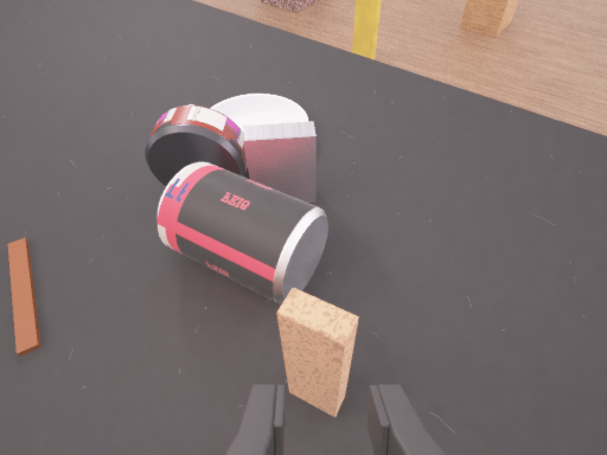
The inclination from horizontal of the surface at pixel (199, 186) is 7°.
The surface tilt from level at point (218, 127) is 35°.
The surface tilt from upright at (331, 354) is 0°.
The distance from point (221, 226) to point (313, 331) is 12.1 centimetres.
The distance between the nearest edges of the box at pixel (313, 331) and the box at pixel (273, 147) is 15.6 centimetres.
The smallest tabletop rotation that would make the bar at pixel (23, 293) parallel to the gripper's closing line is 62°.
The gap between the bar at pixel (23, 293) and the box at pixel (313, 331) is 18.1 centimetres.
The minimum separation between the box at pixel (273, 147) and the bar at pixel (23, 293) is 18.9 centimetres.
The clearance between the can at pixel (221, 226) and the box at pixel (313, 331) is 4.1 centimetres.
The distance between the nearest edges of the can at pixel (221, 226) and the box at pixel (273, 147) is 1.3 centimetres.
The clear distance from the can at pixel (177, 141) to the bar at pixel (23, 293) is 12.1 centimetres.
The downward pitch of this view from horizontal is 50°.
